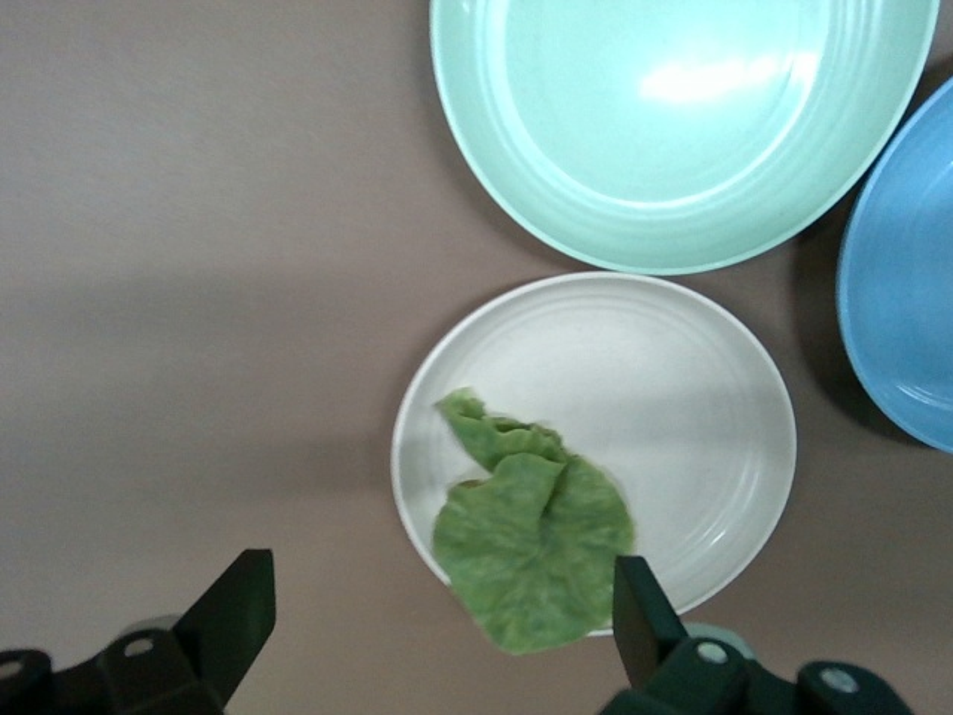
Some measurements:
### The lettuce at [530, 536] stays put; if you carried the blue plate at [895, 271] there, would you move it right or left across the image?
left

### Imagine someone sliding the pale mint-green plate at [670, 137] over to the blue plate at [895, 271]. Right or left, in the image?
right

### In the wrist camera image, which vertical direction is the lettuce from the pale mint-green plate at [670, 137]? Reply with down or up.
down

